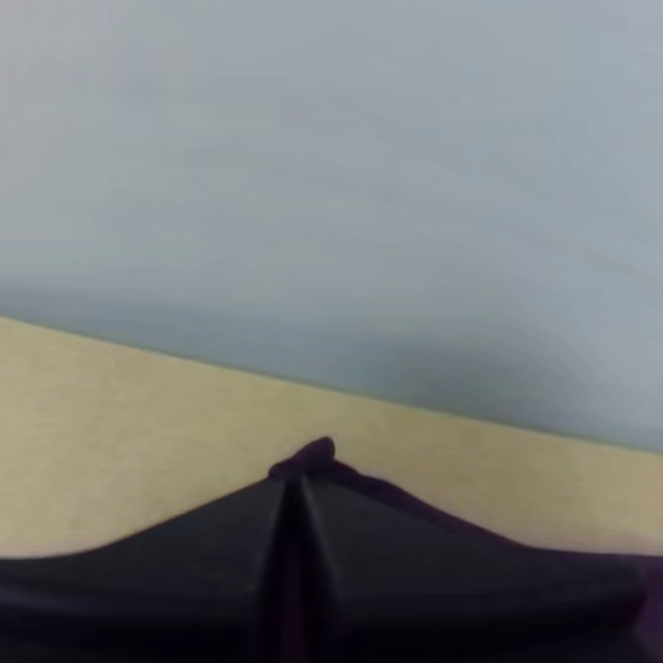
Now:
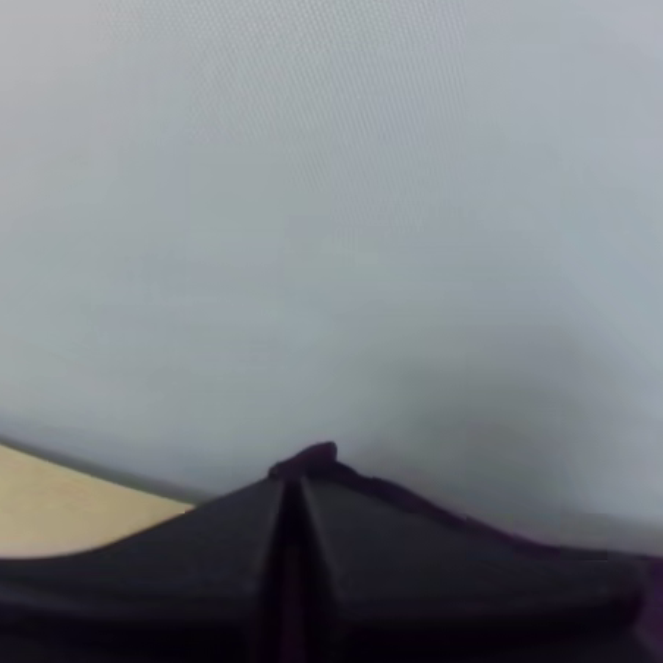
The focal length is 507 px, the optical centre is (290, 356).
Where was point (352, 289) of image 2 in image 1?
[323, 102]
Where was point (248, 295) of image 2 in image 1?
[225, 113]
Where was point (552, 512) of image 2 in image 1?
[541, 378]
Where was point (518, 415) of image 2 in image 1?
[496, 249]
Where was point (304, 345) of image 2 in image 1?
[279, 165]
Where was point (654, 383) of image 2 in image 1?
[631, 223]
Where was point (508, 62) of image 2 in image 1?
out of view
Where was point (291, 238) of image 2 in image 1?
[263, 52]
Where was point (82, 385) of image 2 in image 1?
[64, 233]
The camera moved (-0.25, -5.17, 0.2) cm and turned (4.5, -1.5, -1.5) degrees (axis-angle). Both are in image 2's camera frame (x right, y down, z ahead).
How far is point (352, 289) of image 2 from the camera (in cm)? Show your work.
Same point in image 1: (323, 102)
Lens distortion: too large to triangulate
Depth ≈ 16.0 cm
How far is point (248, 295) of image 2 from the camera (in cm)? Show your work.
Same point in image 1: (225, 113)
Lens distortion: too large to triangulate
Depth ≈ 16.5 cm
